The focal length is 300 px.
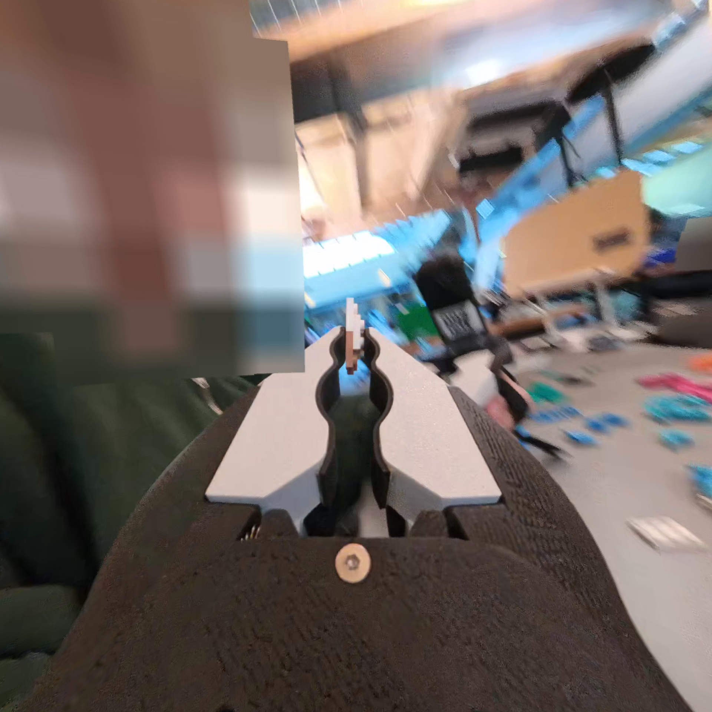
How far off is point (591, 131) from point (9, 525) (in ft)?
21.415

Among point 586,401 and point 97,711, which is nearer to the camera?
point 97,711

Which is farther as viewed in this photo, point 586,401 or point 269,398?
point 586,401

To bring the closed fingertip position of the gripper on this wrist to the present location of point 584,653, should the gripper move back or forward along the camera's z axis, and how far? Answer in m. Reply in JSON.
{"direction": "back", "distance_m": 0.112}

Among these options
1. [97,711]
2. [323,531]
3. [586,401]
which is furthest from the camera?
[586,401]

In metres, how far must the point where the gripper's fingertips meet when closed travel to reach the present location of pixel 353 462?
0.242

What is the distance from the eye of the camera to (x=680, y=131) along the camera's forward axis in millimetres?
4254

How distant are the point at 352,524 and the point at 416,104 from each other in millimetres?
4748

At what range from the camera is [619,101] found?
3.914 m

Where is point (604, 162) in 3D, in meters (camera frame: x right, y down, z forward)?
(3.701, -2.879, 4.447)

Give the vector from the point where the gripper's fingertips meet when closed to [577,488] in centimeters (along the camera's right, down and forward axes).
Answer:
(18.8, 12.6, 10.0)

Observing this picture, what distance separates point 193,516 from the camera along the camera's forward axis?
0.061m

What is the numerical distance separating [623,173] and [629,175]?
13 millimetres

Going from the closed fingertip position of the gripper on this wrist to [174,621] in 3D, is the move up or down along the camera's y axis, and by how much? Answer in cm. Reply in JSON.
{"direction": "down", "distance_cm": 5.3}

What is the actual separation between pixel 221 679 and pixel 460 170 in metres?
1.286

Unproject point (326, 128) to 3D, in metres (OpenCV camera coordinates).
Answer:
(-0.363, -2.767, 3.633)

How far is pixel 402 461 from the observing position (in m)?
0.072

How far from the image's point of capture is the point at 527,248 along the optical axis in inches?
33.96

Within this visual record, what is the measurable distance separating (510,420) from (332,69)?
2.865 m

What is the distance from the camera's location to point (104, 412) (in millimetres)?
211

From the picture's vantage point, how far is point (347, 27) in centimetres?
204.0

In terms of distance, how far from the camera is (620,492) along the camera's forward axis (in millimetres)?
237

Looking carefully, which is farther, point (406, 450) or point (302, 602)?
point (406, 450)

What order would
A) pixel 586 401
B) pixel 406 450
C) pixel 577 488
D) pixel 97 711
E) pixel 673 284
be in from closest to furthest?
pixel 97 711, pixel 406 450, pixel 577 488, pixel 586 401, pixel 673 284

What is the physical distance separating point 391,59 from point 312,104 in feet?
2.099

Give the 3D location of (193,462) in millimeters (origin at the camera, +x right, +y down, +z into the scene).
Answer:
(-39, 26, 72)

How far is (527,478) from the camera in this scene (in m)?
0.068
